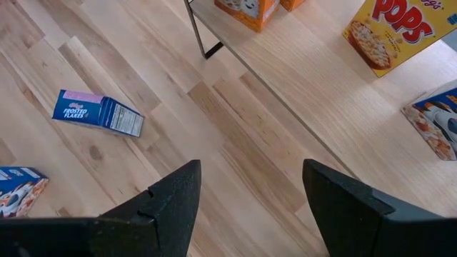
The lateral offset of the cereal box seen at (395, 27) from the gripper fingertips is 5.6 in right.
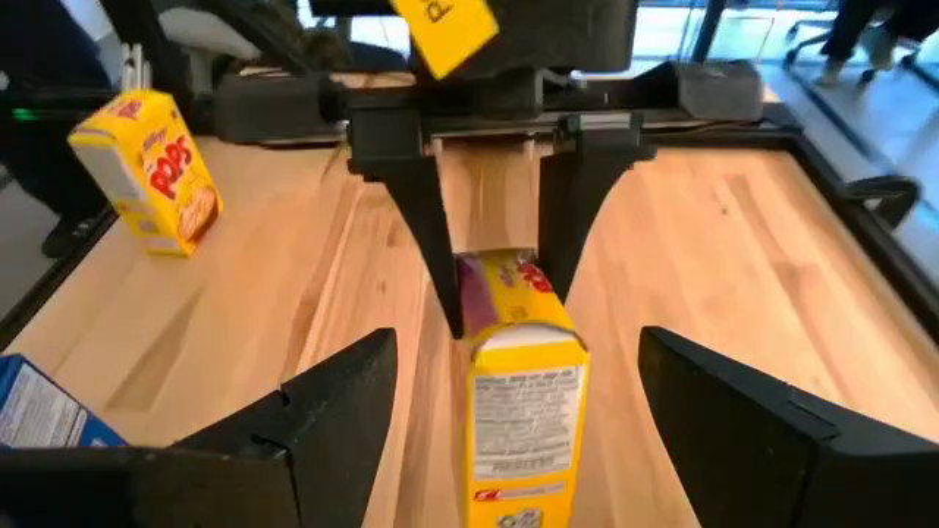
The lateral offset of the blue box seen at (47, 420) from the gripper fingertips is 8.6 in left.
